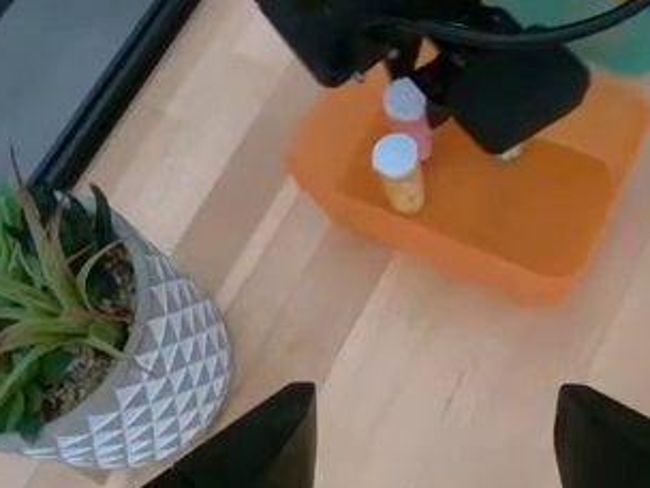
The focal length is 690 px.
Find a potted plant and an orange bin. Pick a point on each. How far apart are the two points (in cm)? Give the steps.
Potted plant: at (54, 332), depth ≈ 30.1 cm
Orange bin: at (505, 232), depth ≈ 44.4 cm
Gap in the image plane ≈ 23.2 cm
Depth gap = 44.4 - 30.1 = 14.3 cm
Distance = sqrt(gap in the image plane^2 + depth gap^2) = sqrt(23.2^2 + 14.3^2) = 27.3 cm
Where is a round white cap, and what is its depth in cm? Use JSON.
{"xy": [400, 105], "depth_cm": 41.2}
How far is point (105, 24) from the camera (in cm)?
169.5
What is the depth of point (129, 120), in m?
0.519
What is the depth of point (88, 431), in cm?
33.0
